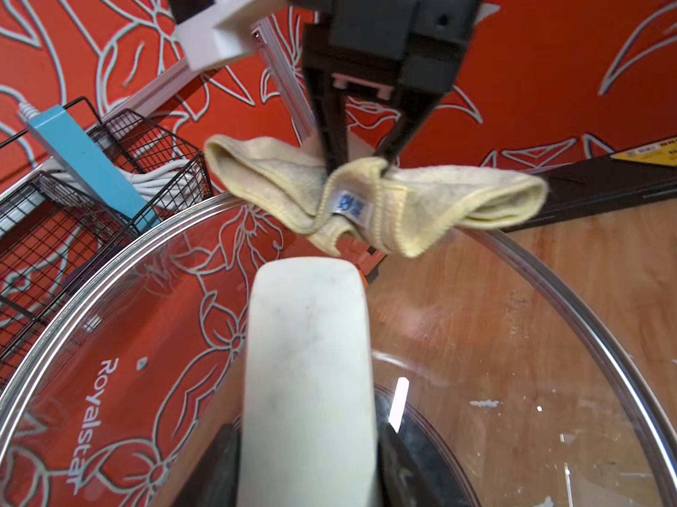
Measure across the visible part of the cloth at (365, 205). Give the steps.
Real span ≈ 15.4 cm
Endpoints: (225, 186), (510, 225)
Span in pixels = √((510 - 225)² + (225 - 186)²) = 288 px
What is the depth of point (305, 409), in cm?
8.4
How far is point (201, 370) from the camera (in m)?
0.54
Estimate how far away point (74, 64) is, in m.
0.40
